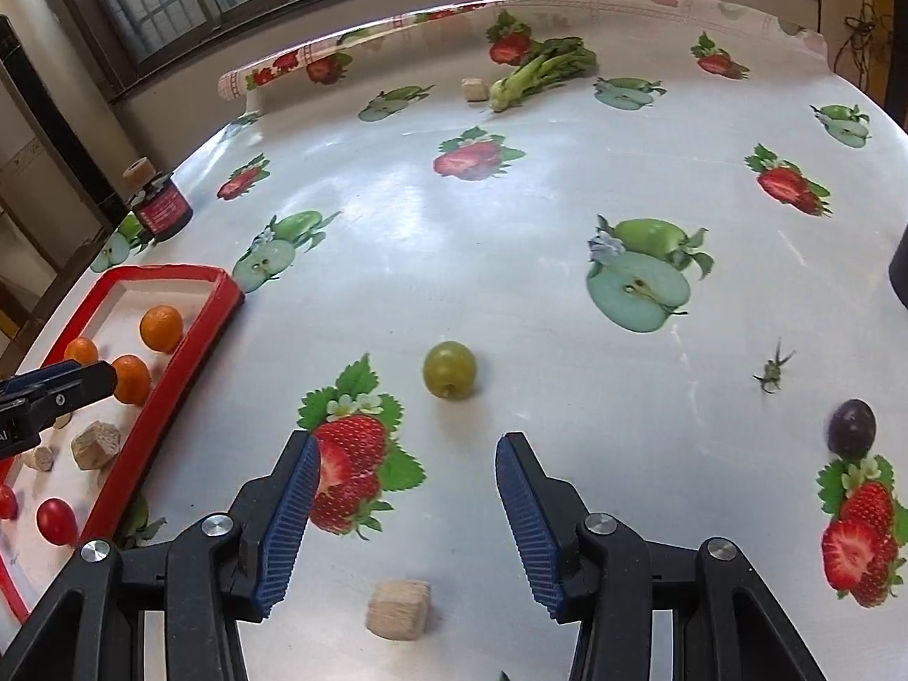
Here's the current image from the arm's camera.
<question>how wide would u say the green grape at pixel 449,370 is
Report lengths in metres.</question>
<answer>about 0.025 metres</answer>
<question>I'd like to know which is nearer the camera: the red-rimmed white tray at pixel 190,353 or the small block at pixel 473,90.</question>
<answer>the red-rimmed white tray</answer>
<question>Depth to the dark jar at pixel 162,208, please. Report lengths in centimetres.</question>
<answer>about 39.8 centimetres</answer>
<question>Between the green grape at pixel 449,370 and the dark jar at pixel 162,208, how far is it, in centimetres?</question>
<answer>about 37.7 centimetres</answer>
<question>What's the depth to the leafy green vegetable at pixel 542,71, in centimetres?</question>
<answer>about 36.9 centimetres</answer>
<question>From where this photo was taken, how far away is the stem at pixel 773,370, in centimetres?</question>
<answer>about 15.5 centimetres</answer>
